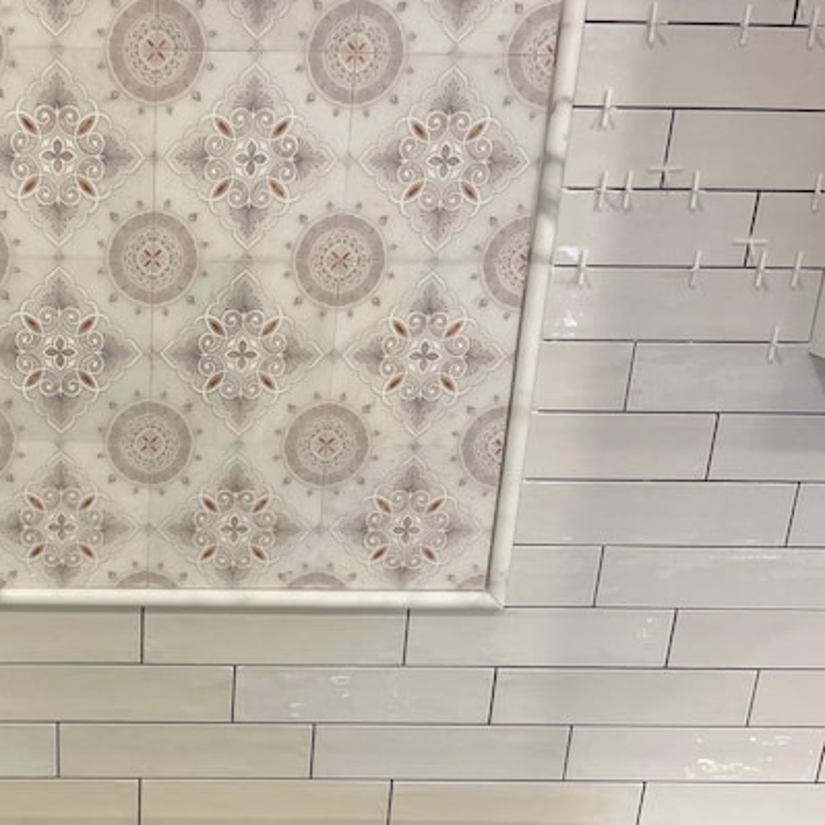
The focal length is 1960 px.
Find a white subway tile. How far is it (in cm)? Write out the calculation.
Location: (654, 513)
Opposite edges: (517, 513), (790, 513)
Size in the image = 790 − 517 = 273 px
Physical size ≈ 22.5 cm
Distance = focal length × physical size ÷ size in the image = 1960 × 22.5 ÷ 273 = 161.5 cm
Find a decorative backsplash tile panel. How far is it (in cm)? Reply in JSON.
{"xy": [151, 211], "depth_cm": 150.5}
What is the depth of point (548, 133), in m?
1.487
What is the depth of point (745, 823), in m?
1.725
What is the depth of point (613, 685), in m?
1.670
